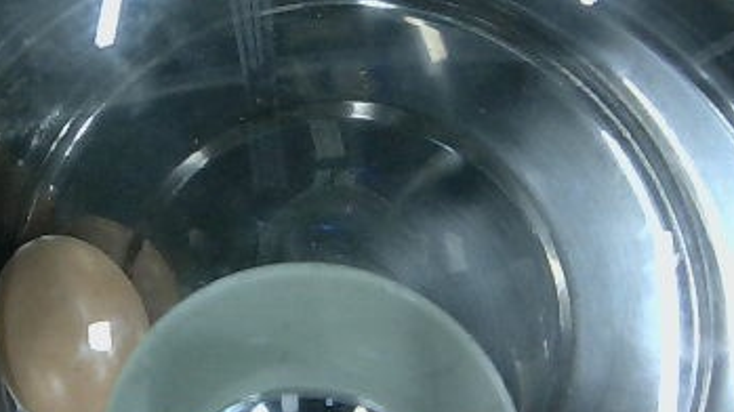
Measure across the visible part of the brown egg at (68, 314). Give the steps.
Physical span ≈ 4.7 cm
Edges: (27, 410), (96, 249)
Apparent span = √((96 − 27)² + (410 − 249)²) = 175 px
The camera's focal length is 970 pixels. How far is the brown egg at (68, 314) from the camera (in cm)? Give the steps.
Depth = focal length × physical span ÷ apparent span = 970 × 4.7 ÷ 175 = 26.1 cm
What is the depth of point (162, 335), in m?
0.163
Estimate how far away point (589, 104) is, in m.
0.236
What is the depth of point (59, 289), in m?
0.265
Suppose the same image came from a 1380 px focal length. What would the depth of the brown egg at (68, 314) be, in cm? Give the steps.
Depth = focal length × physical span ÷ apparent span = 1380 × 4.7 ÷ 175 = 37.1 cm
